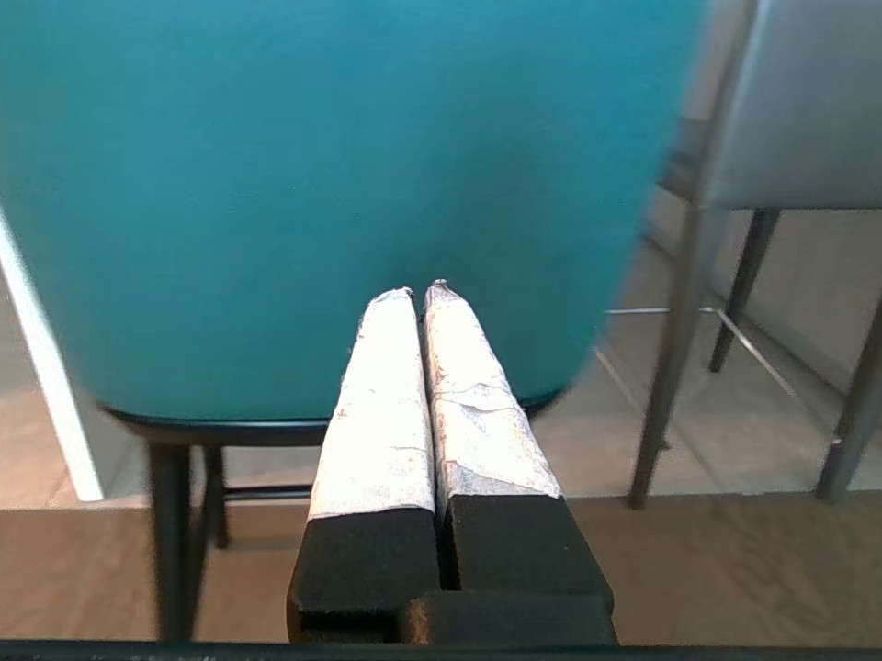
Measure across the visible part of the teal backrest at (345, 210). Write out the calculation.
Physical span: about 32.5 cm
Edges: (3, 210), (642, 210)
Apparent span = 642 - 3 = 639 px
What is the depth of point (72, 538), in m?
1.015
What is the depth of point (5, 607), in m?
0.901
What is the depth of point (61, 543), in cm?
100.3
